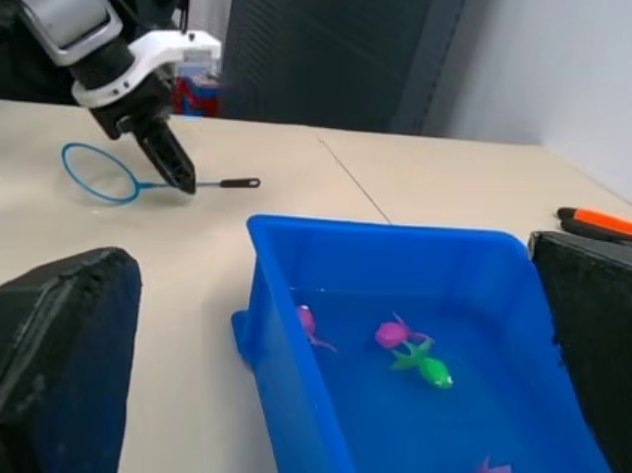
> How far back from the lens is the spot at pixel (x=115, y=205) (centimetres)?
The depth is 46.9 cm.
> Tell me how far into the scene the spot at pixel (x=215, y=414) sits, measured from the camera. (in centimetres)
The camera is 32.1 cm from the spot at pixel (x=215, y=414).
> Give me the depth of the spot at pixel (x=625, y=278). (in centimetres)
7.5 cm or so.
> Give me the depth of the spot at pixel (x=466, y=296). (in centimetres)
40.4 cm, roughly.
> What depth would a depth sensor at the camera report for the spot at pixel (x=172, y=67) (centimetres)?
It's 44.7 cm away.
